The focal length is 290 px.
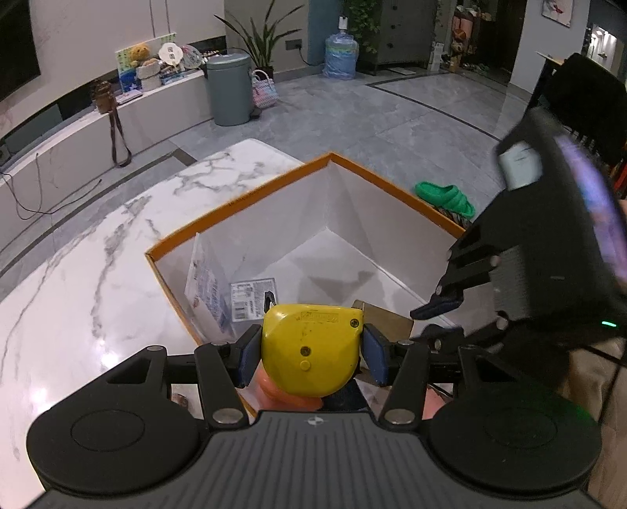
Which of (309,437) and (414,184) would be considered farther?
(414,184)

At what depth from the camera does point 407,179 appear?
1.189 metres

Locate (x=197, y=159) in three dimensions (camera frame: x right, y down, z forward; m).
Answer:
(-0.568, -0.499, 1.286)

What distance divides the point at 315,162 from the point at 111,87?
1554 mm

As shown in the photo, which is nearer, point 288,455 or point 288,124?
point 288,455

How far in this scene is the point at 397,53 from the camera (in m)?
2.219

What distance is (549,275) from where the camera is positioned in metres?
0.111

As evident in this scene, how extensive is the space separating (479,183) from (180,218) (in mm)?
1331

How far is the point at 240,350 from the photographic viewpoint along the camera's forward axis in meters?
0.104

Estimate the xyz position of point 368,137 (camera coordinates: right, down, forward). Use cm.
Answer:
(28.5, -65.3, 142.9)

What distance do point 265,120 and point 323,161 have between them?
1478 mm

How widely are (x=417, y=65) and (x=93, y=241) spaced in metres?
3.576

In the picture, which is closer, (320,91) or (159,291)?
(159,291)

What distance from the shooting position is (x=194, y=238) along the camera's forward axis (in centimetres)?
23.6

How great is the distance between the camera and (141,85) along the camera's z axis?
4.026 feet

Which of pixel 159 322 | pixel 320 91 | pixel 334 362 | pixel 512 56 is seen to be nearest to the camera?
pixel 334 362

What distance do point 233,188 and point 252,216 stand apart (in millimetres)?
200

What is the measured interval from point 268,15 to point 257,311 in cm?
195.8

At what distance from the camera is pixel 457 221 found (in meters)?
0.639

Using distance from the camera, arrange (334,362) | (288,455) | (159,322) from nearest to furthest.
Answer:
(288,455), (334,362), (159,322)

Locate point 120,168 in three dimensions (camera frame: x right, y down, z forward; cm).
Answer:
(-104.5, -50.3, 126.4)

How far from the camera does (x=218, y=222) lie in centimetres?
24.7

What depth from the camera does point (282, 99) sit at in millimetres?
1777
